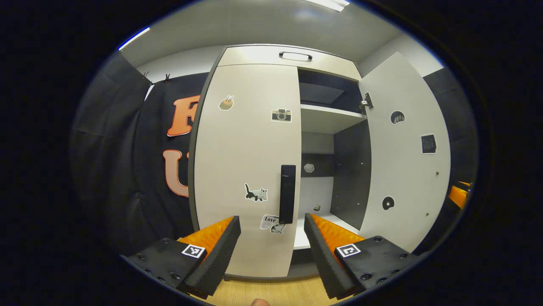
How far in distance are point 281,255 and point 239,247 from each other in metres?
0.12

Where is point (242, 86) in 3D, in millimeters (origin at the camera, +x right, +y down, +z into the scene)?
(-77, -215, 329)

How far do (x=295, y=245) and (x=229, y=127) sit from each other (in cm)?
41.6

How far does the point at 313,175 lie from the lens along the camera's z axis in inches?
23.76

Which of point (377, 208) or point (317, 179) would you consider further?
point (317, 179)

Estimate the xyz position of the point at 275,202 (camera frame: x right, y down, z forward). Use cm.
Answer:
(1.2, 12.9, 30.1)

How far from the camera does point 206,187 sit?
0.974 feet

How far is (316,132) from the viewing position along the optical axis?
61.7 centimetres

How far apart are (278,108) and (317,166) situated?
1.307ft

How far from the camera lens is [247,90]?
0.33m

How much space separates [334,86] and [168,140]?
3.197 feet

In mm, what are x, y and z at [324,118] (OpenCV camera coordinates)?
(192, -144, 440)

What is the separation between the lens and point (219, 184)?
11.78 inches

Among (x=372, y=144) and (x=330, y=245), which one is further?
(x=372, y=144)

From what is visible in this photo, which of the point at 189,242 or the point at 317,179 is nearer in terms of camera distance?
the point at 189,242

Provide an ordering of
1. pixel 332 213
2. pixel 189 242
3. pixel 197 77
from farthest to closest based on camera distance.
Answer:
pixel 197 77
pixel 332 213
pixel 189 242

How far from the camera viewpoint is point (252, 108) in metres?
0.32

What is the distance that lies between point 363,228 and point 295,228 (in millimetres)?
250

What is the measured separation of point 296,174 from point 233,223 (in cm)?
20.8

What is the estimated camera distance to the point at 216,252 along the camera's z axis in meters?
0.07

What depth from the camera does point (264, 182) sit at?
30.4cm

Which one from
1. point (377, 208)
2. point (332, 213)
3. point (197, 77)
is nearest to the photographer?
point (377, 208)

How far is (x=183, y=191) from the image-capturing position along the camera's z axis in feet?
2.25
